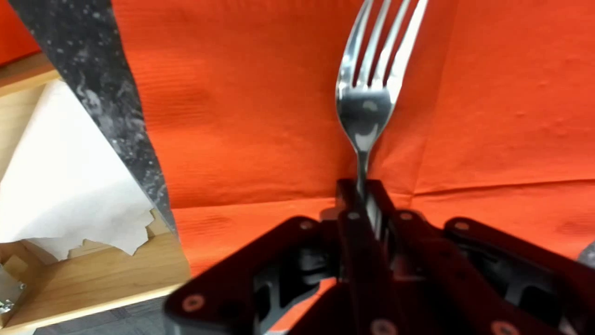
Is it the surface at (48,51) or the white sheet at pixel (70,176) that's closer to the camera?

surface at (48,51)

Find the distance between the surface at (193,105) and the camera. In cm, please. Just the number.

14.5

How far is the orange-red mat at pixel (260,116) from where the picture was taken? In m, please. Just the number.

0.150

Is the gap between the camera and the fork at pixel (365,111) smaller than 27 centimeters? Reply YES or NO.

YES.

